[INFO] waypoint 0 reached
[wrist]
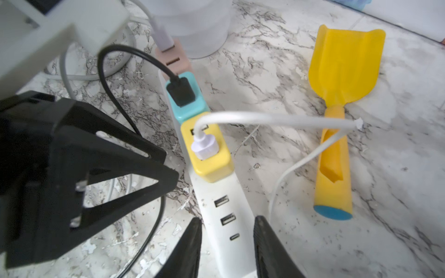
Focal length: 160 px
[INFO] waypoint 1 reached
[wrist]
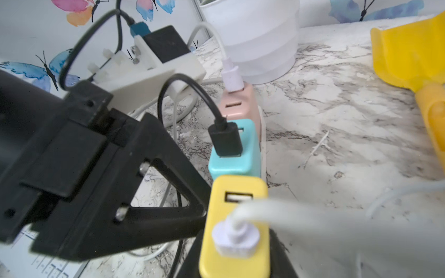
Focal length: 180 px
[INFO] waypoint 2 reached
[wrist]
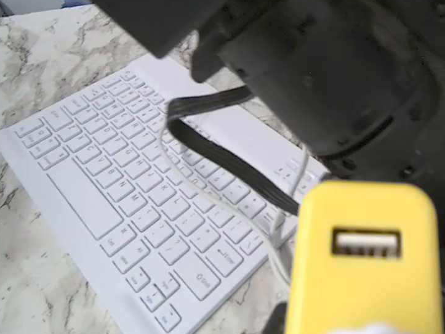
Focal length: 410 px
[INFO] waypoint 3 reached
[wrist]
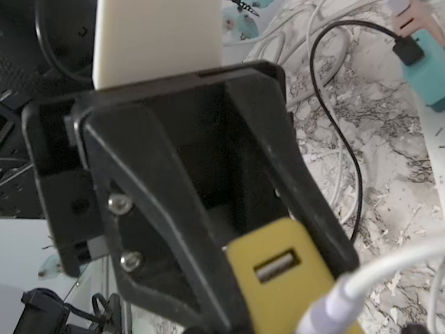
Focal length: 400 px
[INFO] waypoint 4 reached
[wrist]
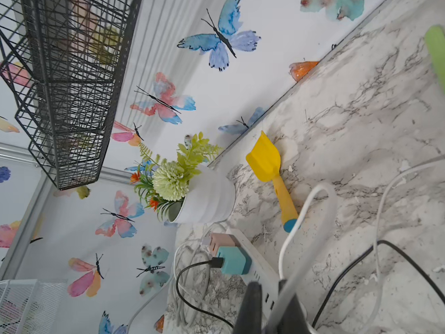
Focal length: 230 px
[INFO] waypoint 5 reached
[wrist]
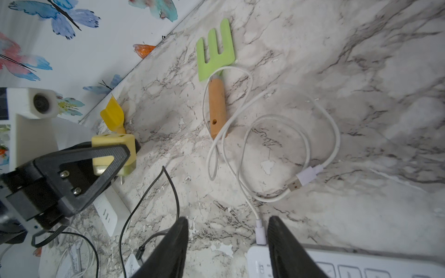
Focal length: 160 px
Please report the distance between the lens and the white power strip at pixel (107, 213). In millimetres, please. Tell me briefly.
Close to 307 mm.
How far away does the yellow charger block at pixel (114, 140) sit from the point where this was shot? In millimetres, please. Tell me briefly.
166 mm, roughly.
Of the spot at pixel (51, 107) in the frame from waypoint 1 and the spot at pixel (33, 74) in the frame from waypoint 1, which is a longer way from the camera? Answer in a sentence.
The farther one is the spot at pixel (33, 74) in the frame from waypoint 1.
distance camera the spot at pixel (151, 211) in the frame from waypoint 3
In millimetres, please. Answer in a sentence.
It's roughly 100 mm from the lens.
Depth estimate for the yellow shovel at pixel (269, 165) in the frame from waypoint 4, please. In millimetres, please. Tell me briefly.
Roughly 422 mm from the viewpoint.
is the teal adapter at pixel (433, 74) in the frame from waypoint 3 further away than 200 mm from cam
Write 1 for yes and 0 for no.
1
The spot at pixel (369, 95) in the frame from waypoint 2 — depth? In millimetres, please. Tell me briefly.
About 105 mm from the camera.
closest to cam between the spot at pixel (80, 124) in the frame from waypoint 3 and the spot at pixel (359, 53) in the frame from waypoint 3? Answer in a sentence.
The spot at pixel (80, 124) in the frame from waypoint 3 sits closer.
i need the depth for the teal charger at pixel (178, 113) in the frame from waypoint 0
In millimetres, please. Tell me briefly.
116 mm, roughly.
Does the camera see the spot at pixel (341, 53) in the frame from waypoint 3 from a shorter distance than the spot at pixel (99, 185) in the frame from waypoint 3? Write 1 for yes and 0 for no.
0
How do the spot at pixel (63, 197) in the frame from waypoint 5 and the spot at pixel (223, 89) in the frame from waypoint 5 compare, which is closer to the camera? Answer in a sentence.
That's the spot at pixel (63, 197) in the frame from waypoint 5.
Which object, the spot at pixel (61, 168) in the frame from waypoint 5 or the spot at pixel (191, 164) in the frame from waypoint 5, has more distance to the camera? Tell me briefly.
The spot at pixel (191, 164) in the frame from waypoint 5.
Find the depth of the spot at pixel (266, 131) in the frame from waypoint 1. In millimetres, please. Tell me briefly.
Around 201 mm.
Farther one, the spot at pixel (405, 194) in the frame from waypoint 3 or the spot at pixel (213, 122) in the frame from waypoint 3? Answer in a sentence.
The spot at pixel (405, 194) in the frame from waypoint 3 is further.
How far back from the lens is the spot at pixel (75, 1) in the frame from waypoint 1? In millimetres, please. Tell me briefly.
Roughly 458 mm.
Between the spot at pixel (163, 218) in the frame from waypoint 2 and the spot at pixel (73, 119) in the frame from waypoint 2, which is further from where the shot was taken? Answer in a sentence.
The more distant is the spot at pixel (73, 119) in the frame from waypoint 2.
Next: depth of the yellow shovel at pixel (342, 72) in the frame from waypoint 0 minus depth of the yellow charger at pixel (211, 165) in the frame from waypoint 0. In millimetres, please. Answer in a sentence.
The gap is 83 mm.
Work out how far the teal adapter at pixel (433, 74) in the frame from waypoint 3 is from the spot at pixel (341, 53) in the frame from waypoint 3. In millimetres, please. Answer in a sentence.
That's roughly 228 mm.
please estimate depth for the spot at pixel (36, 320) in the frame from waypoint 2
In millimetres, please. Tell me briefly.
About 292 mm from the camera.
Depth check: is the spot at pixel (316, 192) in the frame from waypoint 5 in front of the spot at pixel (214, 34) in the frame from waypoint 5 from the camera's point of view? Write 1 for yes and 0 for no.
1
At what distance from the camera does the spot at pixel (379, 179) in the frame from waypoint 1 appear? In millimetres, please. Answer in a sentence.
The depth is 121 mm.
